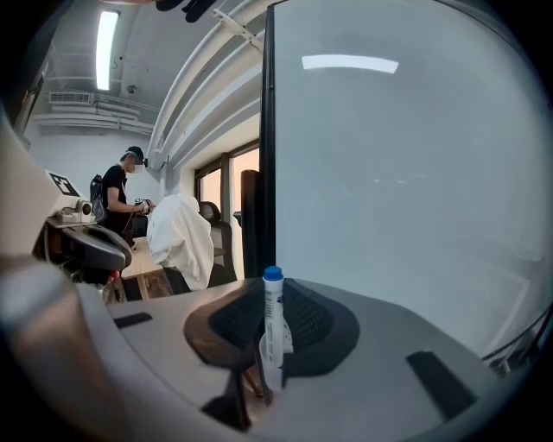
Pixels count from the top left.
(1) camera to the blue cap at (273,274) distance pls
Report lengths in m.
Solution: 0.102 m
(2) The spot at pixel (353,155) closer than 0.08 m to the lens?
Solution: no
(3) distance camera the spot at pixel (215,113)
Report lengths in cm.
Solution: 101.8 cm
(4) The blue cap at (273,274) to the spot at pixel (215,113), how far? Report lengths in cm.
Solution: 152.4 cm
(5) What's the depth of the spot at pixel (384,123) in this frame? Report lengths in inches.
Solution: 3.3 in
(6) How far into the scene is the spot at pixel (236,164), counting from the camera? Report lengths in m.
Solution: 1.528 m
